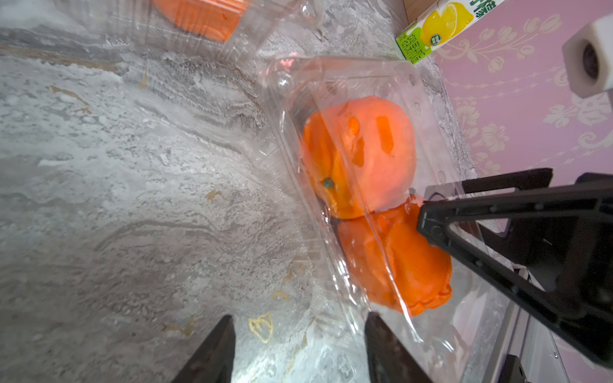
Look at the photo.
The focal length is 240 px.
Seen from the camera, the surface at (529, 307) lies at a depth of 10 cm.
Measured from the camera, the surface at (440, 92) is 41 cm away.
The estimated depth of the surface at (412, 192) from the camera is 16 cm.
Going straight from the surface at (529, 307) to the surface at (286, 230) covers 13 cm.
